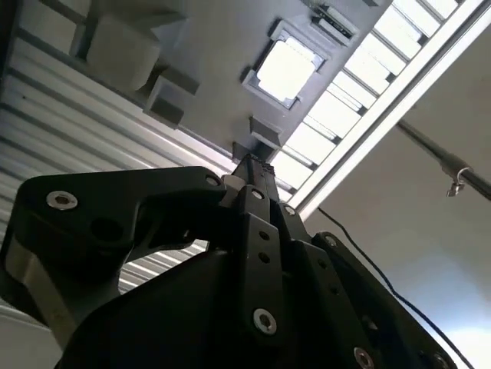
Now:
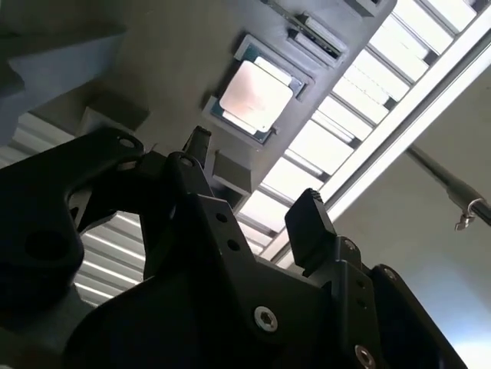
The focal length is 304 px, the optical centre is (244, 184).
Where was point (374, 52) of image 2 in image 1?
[378, 35]
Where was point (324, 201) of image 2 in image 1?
[335, 163]
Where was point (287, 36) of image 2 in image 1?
[310, 22]
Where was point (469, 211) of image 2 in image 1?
[459, 179]
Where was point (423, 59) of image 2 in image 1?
[417, 41]
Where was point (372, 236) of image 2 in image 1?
[372, 223]
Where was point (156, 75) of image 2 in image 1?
[206, 53]
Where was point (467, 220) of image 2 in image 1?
[457, 187]
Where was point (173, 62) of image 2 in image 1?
[221, 42]
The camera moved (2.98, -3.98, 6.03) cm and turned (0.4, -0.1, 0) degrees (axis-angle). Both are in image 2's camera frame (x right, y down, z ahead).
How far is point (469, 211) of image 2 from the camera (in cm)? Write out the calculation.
Same point in image 1: (459, 179)
Lens distortion: small
Without the rotation = (459, 179) rotated by (-0.4, 0.1, 0) degrees = (460, 181)
Parallax in y = 181 - 211 = -30 px
Pixels from centre = 181 - 184 = -3 px
Depth = (focal length * move down - pixels from centre * move ahead) / parallax = (304 * (-3.98) - (-3) * 6.03) / (-30) = (-1209.92 - (-18.09)) / (-30) = -1191.83 / (-30) = 39.7 cm
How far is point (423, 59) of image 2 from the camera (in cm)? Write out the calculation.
Same point in image 1: (417, 41)
Lens distortion: small
Without the rotation = (417, 41) rotated by (-0.4, 0.1, 0) degrees = (417, 43)
Parallax in y = 43 - 59 = -16 px
Pixels from centre = 43 - 184 = -141 px
Depth = (focal length * move down - pixels from centre * move ahead) / parallax = (304 * (-3.98) - (-141) * 6.03) / (-16) = (-1209.92 - (-850.23)) / (-16) = -359.69 / (-16) = 22.5 cm
